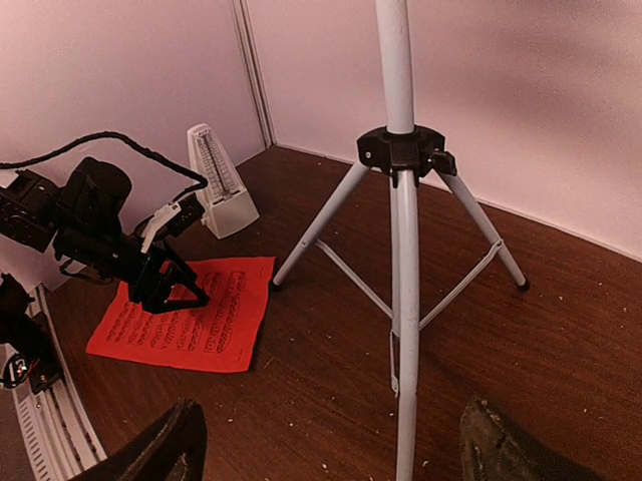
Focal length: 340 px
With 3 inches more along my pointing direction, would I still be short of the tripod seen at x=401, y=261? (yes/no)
yes
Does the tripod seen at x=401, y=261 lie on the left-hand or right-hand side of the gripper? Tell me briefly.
Right.
